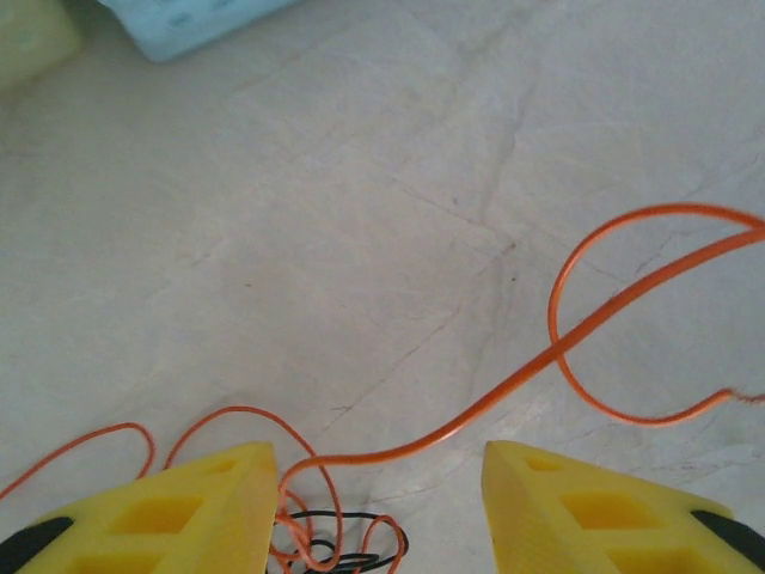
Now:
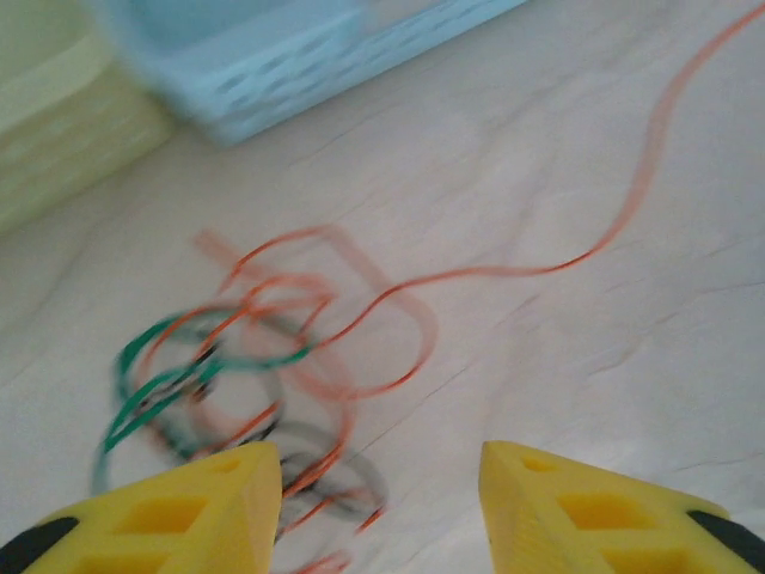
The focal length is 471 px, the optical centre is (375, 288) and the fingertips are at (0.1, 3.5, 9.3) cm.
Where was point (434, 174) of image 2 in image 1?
[406, 104]
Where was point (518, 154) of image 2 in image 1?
[498, 82]
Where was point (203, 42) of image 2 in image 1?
out of view
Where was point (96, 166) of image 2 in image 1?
out of view
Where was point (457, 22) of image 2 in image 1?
out of view
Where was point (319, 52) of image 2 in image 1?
out of view
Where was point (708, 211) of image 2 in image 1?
[686, 149]
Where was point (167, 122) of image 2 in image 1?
[80, 23]
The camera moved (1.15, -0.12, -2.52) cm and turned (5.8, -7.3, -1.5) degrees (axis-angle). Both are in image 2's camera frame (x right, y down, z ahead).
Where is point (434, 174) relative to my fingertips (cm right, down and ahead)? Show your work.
Same point in image 1: (406, 104)
Lens distortion: small
Corrected for the turn = (406, 104) rotated by (-5.8, 7.3, 1.5) degrees = (469, 156)
Shift in x = 469 − 434 = 35 px
Pixels from centre = 469 − 375 = 94 px
Depth = (focal length × move right − pixels from centre × move ahead) ÷ shift = (471 × 1.15 − 94 × (-2.52)) ÷ 35 = (541.65 − (-236.88)) ÷ 35 = 778.53 ÷ 35 = 22.2 cm
Right of the camera = (x − centre x) × depth ÷ focal length = (434 − 375) × 22.2 ÷ 471 = 2.8 cm
Down from the camera = (y − centre y) × depth ÷ focal length = (174 − 288) × 22.2 ÷ 471 = -5.4 cm
Offset = (right, down, depth) − fingertips = (2.8, -5.4, 22.2) − (0.1, 3.5, 9.3) = (2.7, -8.9, 12.9) cm
Would closing now pinch that exact spot? no
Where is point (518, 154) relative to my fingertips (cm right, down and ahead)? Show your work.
Same point in image 1: (498, 82)
Lens distortion: small
Corrected for the turn = (498, 82) rotated by (-5.8, 7.3, 1.5) degrees = (563, 133)
Shift in x = 563 − 518 = 45 px
Pixels from centre = 563 − 375 = 188 px
Depth = (focal length × move right − pixels from centre × move ahead) ÷ shift = (471 × 1.15 − 188 × (-2.52)) ÷ 45 = (541.65 − (-473.76)) ÷ 45 = 1015.41 ÷ 45 = 22.6 cm
Right of the camera = (x − centre x) × depth ÷ focal length = (518 − 375) × 22.6 ÷ 471 = 6.9 cm
Down from the camera = (y − centre y) × depth ÷ focal length = (154 − 288) × 22.6 ÷ 471 = -6.4 cm
Offset = (right, down, depth) − fingertips = (6.9, -6.4, 22.6) − (0.1, 3.5, 9.3) = (6.8, -9.9, 13.3) cm
Would closing now pinch that exact spot? no
